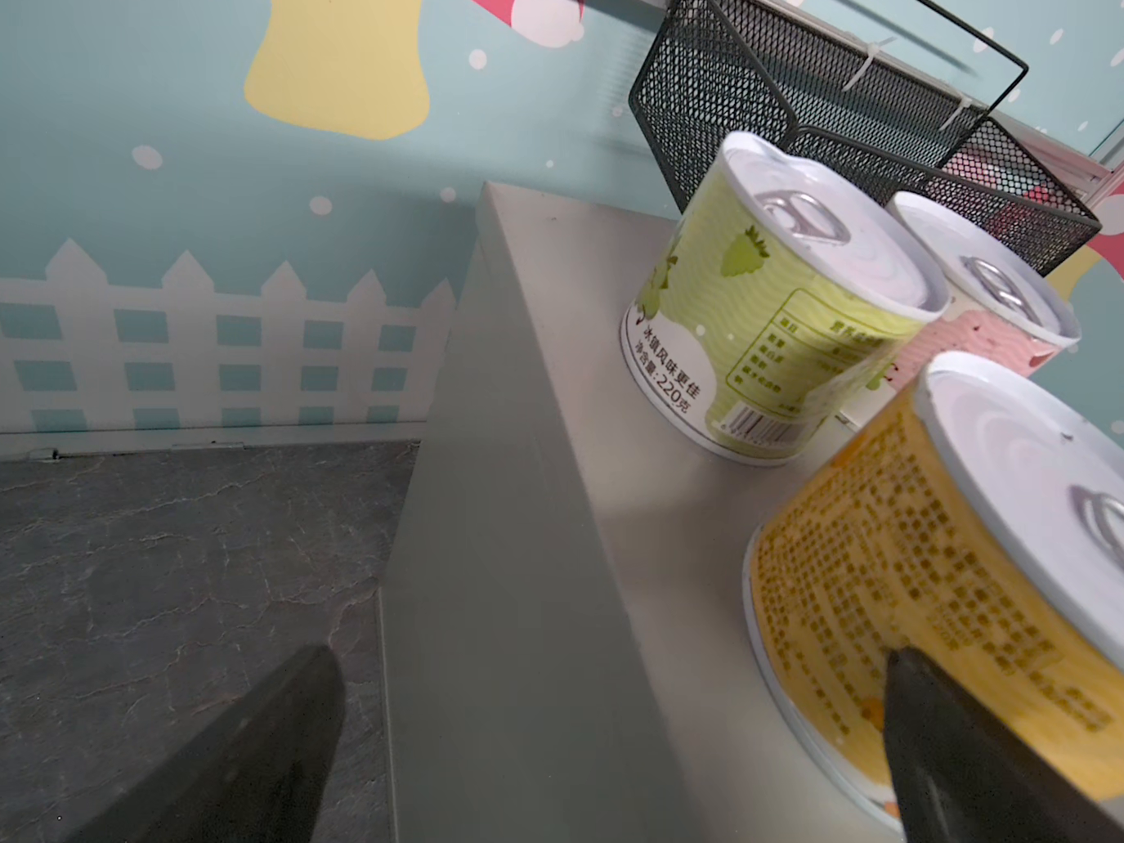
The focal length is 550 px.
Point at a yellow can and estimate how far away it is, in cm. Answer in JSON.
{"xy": [980, 537], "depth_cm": 8.9}
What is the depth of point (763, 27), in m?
0.385
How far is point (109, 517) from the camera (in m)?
0.398
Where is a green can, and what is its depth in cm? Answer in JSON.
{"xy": [789, 292], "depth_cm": 13.2}
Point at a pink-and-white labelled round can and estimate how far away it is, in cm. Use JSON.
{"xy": [1007, 319], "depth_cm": 16.8}
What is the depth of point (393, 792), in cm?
35.3
